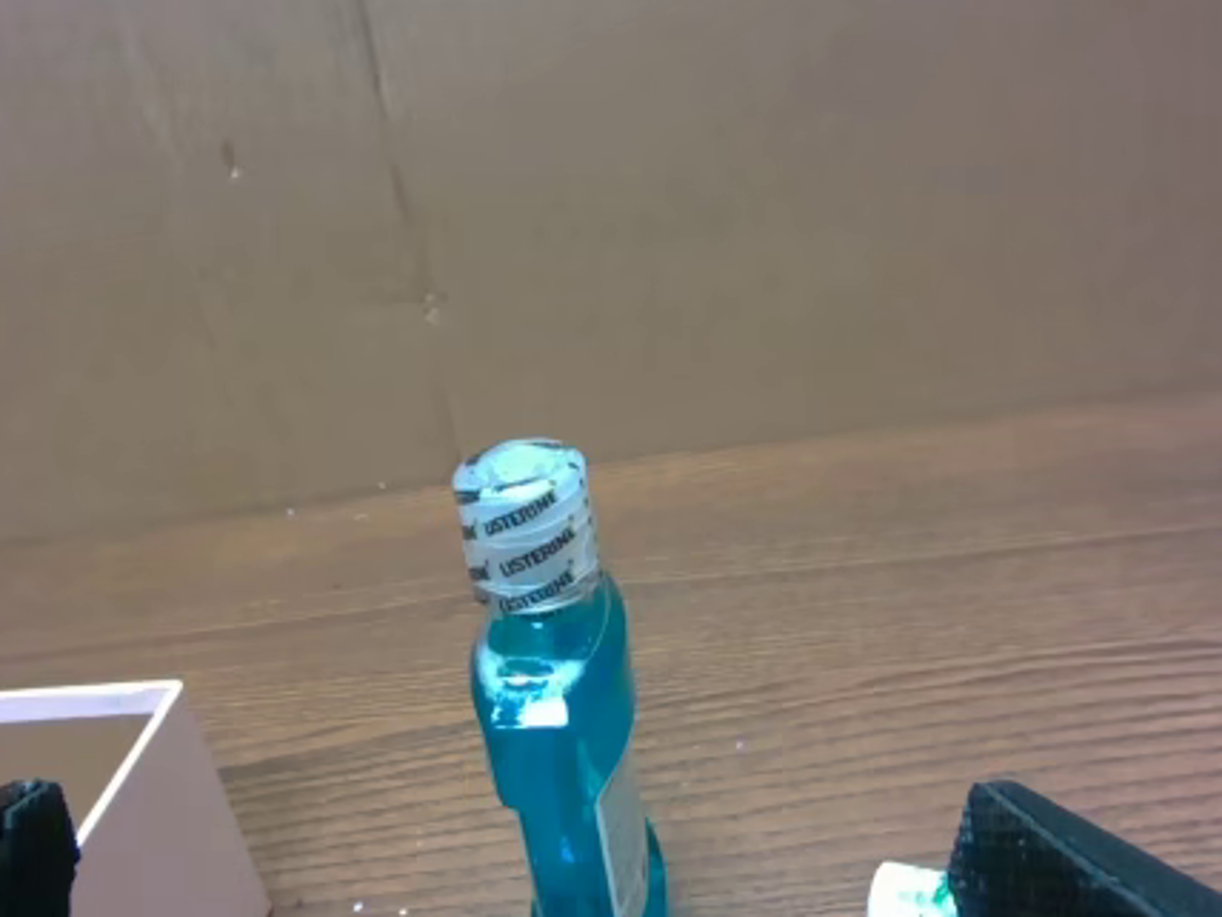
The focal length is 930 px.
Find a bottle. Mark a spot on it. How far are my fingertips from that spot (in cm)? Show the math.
Where the fingertips would meet: pixel (498, 833), depth ~ 9.5 cm
Bottle: pixel (549, 658), depth ~ 20.5 cm
Forward = object depth - fingertip depth = 20.5 - 9.5 = 11.0 cm
Right of the fingertips ~ 1.1 cm
Down from the fingertips ~ 0.2 cm
Total distance = sqrt(forward**2 + right**2 + down**2) = sqrt(11.0**2 + 1.1**2 + 0.2**2) = 11.1 cm
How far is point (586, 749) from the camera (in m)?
0.206
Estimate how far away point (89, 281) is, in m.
0.595
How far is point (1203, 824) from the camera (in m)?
0.298
